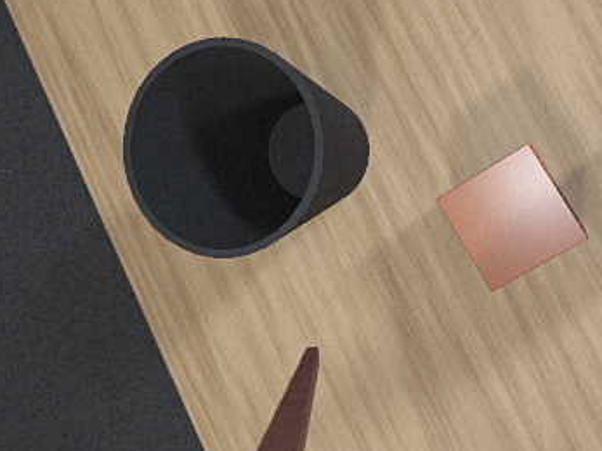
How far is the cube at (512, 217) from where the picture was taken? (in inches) 9.8 in
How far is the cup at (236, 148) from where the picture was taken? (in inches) 11.9 in
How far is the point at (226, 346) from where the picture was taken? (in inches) 13.7 in
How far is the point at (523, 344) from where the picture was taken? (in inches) 11.6 in
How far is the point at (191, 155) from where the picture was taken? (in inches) 10.8 in
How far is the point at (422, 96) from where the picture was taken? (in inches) 11.8 in
